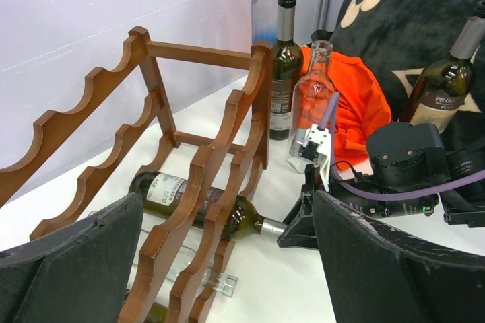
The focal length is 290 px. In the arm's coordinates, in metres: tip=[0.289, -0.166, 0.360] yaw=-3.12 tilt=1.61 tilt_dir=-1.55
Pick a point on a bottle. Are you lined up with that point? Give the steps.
Bottle: at (246, 219)
Where the gripper would land if lowered vertically: below the picture
Offset right in the picture ≈ 0.000 m
Offset up in the picture ≈ 0.145 m
Picture right, in the arm's axes = (cos(yaw), sin(yaw)) = (cos(-3.12), sin(-3.12)) = (-1.000, -0.022)
Picture up, in the arm's axes = (-sin(yaw), cos(yaw)) = (0.022, -1.000)
Move = offset right × picture right + offset up × picture up = 0.000 × (-1.000, -0.022) + 0.145 × (0.022, -1.000) = (0.003, -0.145) m
Target = tip + move = (0.289, -0.166) + (0.003, -0.145) = (0.292, -0.311) m
Distance to move = √(0.003² + (-0.145)²) = 0.145 m
Lined up (within 0.02 m)? 0.145 ≥ 0.02, so no
